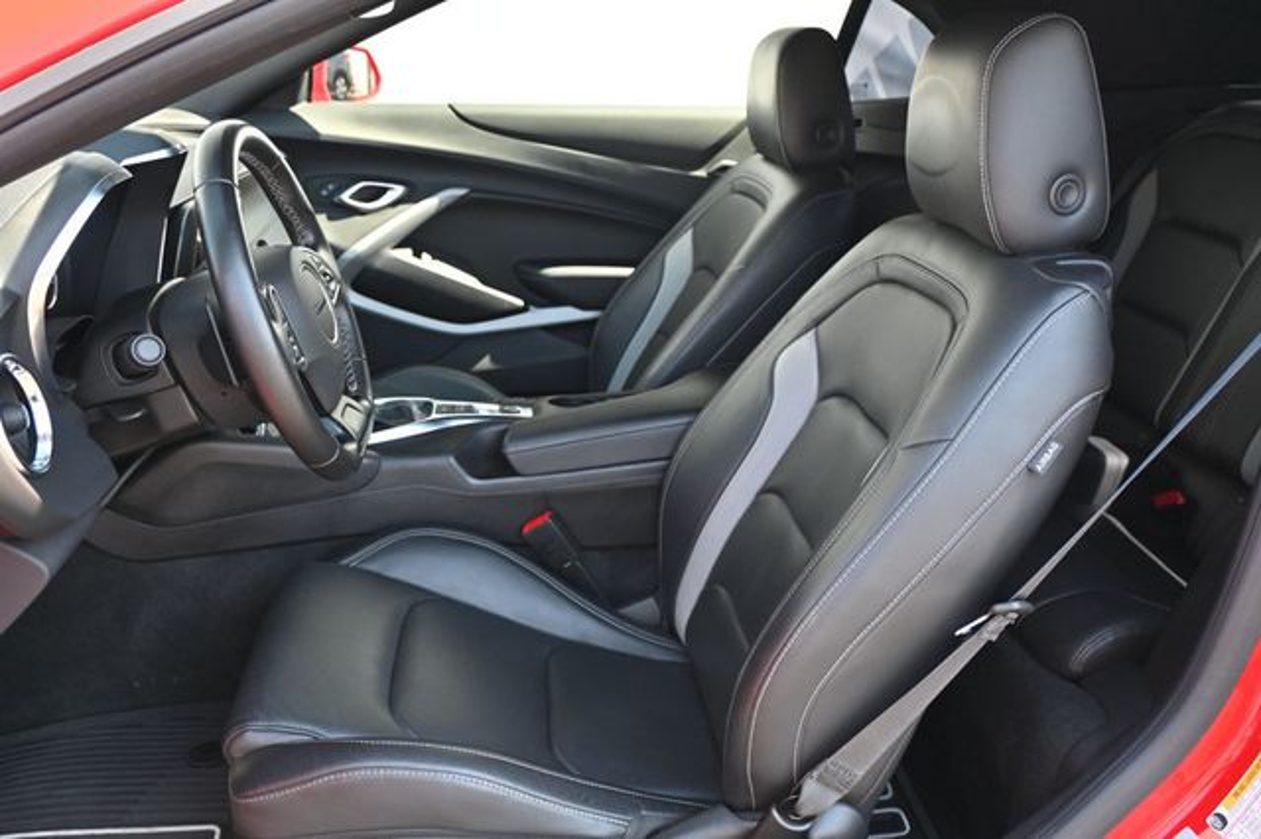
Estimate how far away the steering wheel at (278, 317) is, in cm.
107.5
